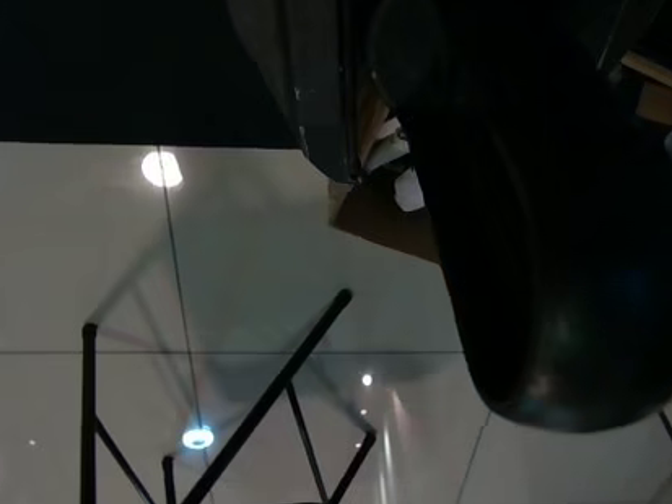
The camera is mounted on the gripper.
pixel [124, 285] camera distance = 37.3 in.
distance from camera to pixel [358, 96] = 3.0 in.
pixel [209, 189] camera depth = 33.3 in.
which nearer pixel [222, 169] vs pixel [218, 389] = Pixel [222, 169].
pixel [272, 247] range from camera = 35.7 in.
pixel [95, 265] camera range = 36.3 in.
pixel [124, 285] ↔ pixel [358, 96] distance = 36.5 in.
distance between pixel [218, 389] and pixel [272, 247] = 12.8 in.
